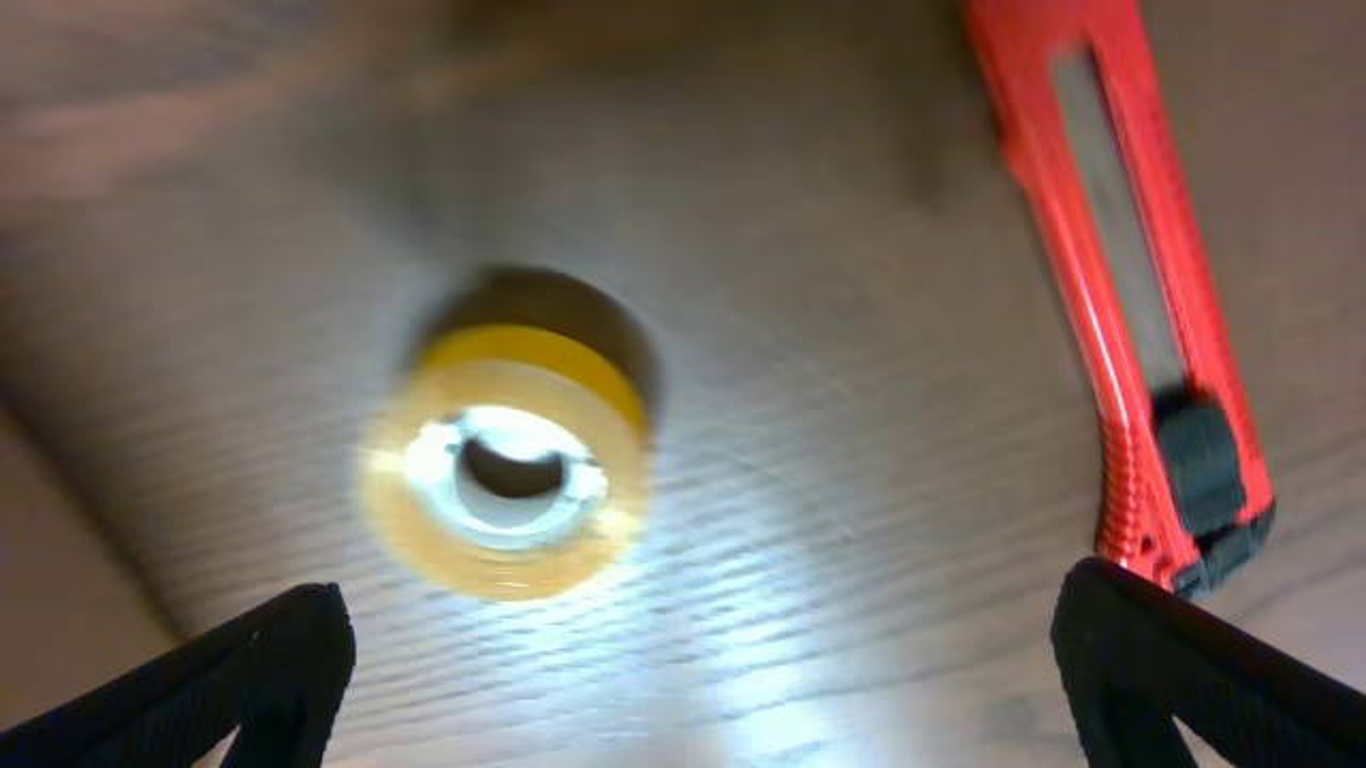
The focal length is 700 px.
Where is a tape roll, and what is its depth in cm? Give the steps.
Position in the image: (515, 395)
Edges: (363, 462), (647, 462)
Size in pixels = 647 - 363 = 284 px
Real size ≈ 5.4 cm
Distance = focal length × real size / size in pixels = 700 × 5.4 / 284 = 13.3 cm
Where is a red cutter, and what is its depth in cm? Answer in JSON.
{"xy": [1187, 508], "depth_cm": 14.7}
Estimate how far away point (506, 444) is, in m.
0.150
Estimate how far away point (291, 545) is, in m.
0.158
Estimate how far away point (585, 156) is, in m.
0.128
